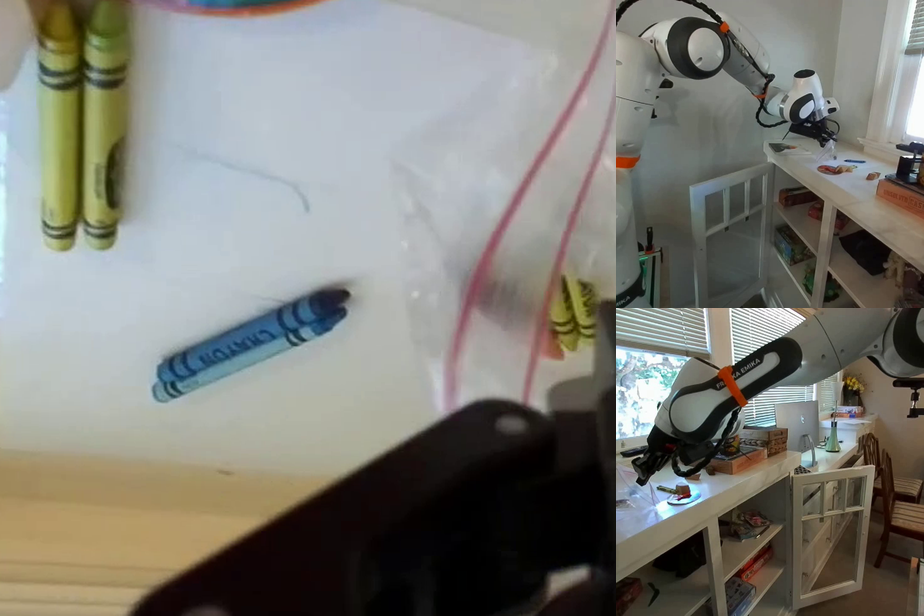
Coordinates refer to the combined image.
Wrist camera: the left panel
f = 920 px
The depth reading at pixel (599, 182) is 0.234 m.
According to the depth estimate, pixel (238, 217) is 0.259 m from the camera.
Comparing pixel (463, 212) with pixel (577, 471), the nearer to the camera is pixel (577, 471).
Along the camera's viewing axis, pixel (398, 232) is 0.261 m out.
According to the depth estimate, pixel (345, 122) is 0.222 m from the camera.
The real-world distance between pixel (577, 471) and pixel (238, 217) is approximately 0.158 m.
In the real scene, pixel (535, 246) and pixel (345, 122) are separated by 0.073 m, point to point.
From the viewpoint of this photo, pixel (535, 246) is 0.259 m away.
